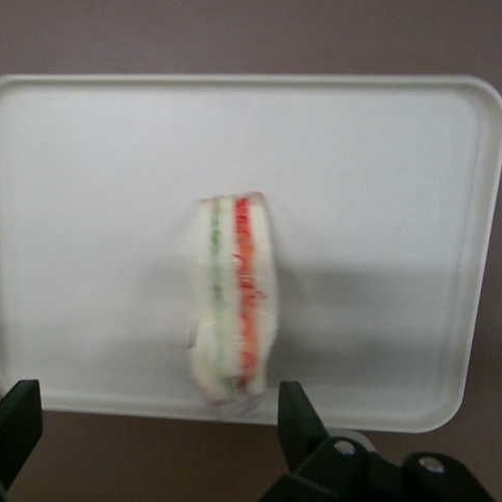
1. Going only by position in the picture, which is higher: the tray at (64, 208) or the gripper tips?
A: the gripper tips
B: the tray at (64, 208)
B
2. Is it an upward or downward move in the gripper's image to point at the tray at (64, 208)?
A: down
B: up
B
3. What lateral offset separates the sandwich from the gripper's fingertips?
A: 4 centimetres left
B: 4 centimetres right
B
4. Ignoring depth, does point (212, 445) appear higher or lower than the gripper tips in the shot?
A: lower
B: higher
A
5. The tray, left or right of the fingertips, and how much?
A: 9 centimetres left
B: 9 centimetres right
A
